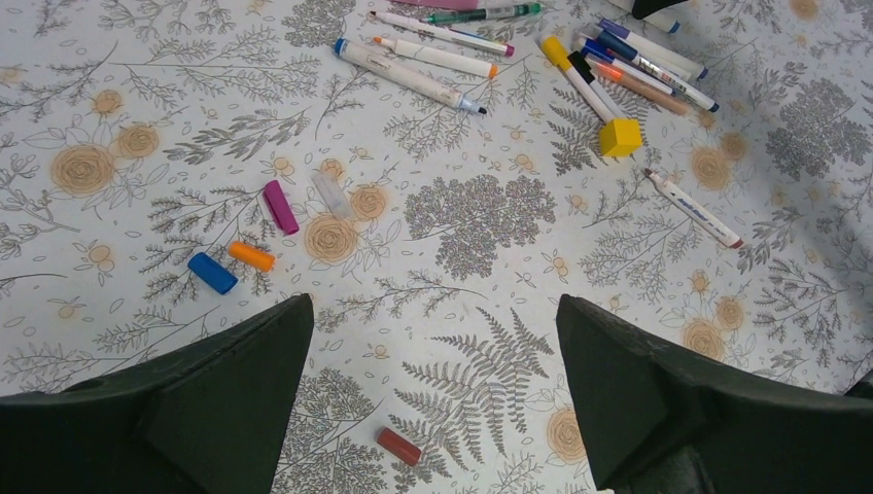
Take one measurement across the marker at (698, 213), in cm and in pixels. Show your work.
True span ~ 11.0 cm
Edges: (644, 170), (738, 246)
Span in the image = sqrt((738 - 644)**2 + (246 - 170)**2) = 121 px
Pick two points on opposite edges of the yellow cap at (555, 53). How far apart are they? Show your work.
True span ~ 3.5 cm
Edges: (546, 39), (567, 70)
Span in the image = sqrt((567 - 546)**2 + (70 - 39)**2) = 37 px
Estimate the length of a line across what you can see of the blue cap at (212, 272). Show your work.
True span ~ 3.4 cm
Edges: (193, 257), (231, 288)
Span in the image = sqrt((231 - 193)**2 + (288 - 257)**2) = 49 px
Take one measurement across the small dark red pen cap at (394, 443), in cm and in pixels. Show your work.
True span ~ 3.2 cm
Edges: (380, 434), (418, 460)
Span in the image = sqrt((418 - 380)**2 + (460 - 434)**2) = 46 px
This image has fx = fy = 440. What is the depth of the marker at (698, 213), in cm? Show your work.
Distance = focal length * true span / span in the image = 440 * 11.0 / 121 = 40.0 cm
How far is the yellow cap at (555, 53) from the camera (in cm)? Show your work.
Distance = focal length * true span / span in the image = 440 * 3.5 / 37 = 41.6 cm
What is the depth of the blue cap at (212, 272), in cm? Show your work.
Distance = focal length * true span / span in the image = 440 * 3.4 / 49 = 30.5 cm
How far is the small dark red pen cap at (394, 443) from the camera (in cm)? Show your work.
Distance = focal length * true span / span in the image = 440 * 3.2 / 46 = 30.6 cm
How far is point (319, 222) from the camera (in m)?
0.341
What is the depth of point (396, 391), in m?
0.321
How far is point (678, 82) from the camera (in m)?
0.429
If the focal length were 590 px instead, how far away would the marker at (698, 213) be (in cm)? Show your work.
Distance = focal length * true span / span in the image = 590 * 11.0 / 121 = 53.6 cm
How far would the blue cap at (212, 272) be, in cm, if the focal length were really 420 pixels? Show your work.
Distance = focal length * true span / span in the image = 420 * 3.4 / 49 = 29.1 cm
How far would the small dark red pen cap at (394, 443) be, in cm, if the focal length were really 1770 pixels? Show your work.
Distance = focal length * true span / span in the image = 1770 * 3.2 / 46 = 123.1 cm
